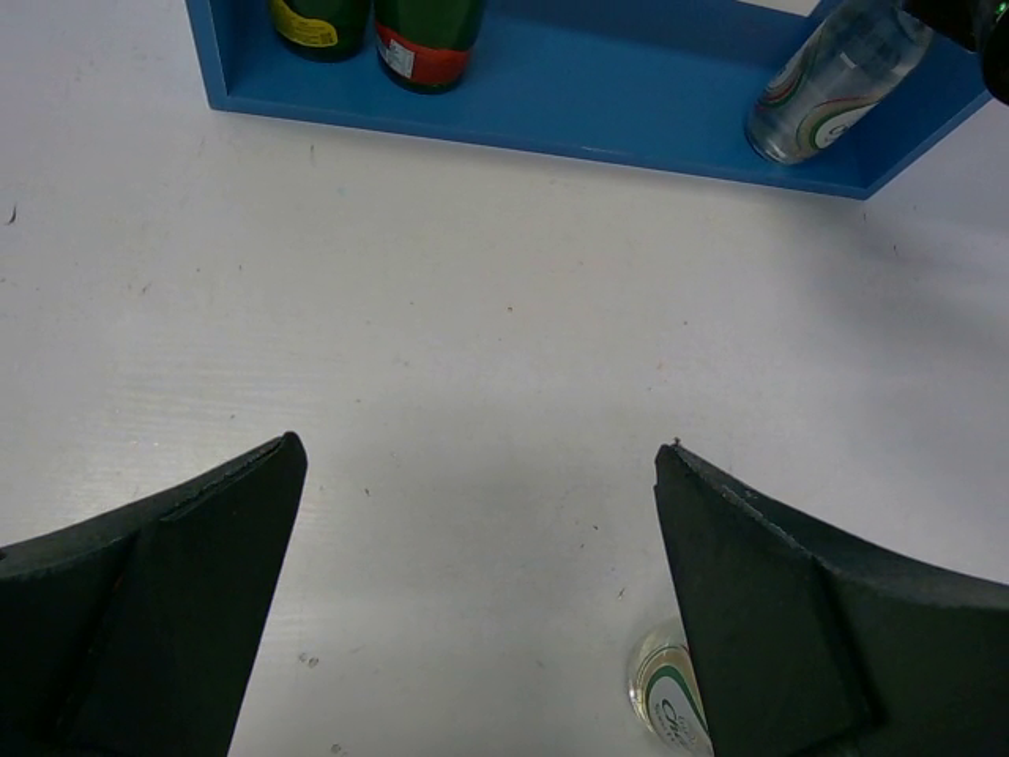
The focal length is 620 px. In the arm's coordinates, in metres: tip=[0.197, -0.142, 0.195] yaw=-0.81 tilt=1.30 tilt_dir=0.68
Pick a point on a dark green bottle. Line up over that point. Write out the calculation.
Dark green bottle: at (323, 30)
Spot straight below the gripper: (384, 556)
Error right in the image ≈ -0.071 m
Error up in the image ≈ 0.304 m
Image right, in the arm's axes = (cos(yaw), sin(yaw)) = (cos(-0.81), sin(-0.81)) = (0.689, -0.724)
Image up, in the arm's axes = (-sin(yaw), cos(yaw)) = (0.724, 0.689)
Move = error right · image right + error up · image up = -0.071 · (0.689, -0.724) + 0.304 · (0.724, 0.689) = (0.171, 0.261) m
Goal = tip + move = (0.197, -0.142) + (0.171, 0.261) = (0.368, 0.119) m
Length of the move = √(0.171² + 0.261²) = 0.312 m
Already lined up (within 0.02 m)? 0.312 ≥ 0.02, so no
